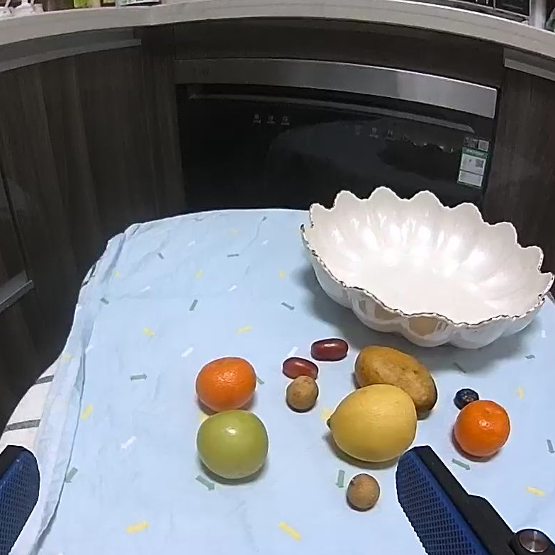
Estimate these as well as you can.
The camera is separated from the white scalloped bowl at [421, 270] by 48.4 cm.
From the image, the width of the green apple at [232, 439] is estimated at 4.6 cm.
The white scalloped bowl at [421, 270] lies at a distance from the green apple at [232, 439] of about 34.9 cm.
